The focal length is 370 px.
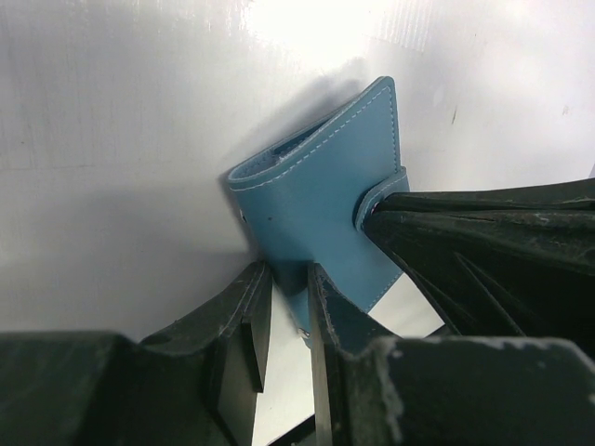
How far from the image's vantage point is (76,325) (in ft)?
0.366

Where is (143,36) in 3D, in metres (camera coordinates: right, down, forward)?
(-0.041, -0.050, 0.095)

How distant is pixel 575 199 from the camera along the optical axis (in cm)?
11.9

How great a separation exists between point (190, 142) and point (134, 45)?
0.030 metres

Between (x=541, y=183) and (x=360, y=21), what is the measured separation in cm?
35.9

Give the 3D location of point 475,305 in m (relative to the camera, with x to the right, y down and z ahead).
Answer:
(0.066, 0.030, 0.135)

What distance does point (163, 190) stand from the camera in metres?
0.114

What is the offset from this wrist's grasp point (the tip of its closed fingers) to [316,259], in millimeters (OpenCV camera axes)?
(12, -1, 7)

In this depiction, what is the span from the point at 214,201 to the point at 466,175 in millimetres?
199

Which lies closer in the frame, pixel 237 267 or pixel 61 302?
pixel 61 302

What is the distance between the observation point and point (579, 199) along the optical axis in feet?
0.388

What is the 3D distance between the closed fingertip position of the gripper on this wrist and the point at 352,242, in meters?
0.036

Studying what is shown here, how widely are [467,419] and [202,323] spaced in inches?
2.51

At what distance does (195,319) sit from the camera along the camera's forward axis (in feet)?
0.277

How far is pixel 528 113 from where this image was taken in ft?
0.972

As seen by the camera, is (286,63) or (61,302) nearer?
(61,302)

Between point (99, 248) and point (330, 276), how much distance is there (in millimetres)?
96

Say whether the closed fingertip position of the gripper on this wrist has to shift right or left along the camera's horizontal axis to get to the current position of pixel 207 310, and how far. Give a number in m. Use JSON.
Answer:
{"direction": "left", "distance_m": 0.018}

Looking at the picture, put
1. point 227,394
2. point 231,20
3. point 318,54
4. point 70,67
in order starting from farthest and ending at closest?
point 318,54, point 231,20, point 70,67, point 227,394

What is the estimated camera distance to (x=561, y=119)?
1.193 feet

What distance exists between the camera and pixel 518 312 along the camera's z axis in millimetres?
121

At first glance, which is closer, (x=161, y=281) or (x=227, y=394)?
(x=227, y=394)

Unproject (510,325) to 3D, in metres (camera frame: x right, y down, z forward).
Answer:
(0.074, 0.035, 0.124)

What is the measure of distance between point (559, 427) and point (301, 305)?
0.463 feet

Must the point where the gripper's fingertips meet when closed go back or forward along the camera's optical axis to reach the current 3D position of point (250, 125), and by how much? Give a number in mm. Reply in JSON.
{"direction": "back", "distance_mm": 23}

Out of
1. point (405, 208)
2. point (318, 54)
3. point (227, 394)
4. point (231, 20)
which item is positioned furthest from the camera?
point (405, 208)

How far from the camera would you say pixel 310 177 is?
136mm
